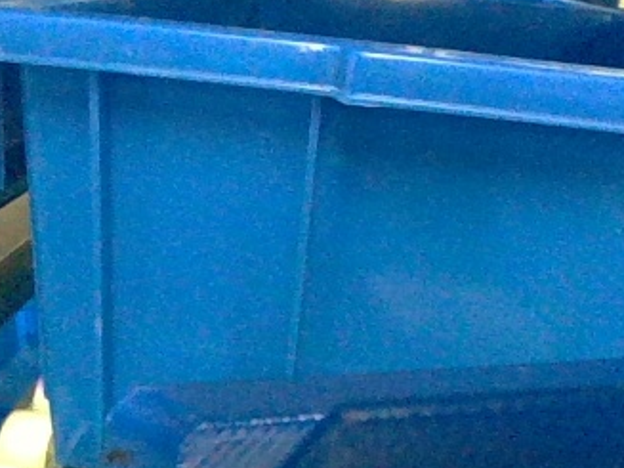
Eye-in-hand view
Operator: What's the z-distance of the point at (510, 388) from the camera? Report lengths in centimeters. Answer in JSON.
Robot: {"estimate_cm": 8.6}
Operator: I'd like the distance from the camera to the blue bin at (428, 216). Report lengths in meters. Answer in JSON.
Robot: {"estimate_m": 0.227}
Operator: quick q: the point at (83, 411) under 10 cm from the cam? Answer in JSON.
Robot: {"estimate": false}
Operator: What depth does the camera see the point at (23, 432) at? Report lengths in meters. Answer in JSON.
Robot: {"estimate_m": 0.326}
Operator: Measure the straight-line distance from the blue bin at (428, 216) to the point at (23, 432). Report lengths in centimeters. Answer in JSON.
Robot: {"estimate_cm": 20.8}
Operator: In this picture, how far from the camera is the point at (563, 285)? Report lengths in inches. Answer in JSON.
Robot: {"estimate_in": 9.2}
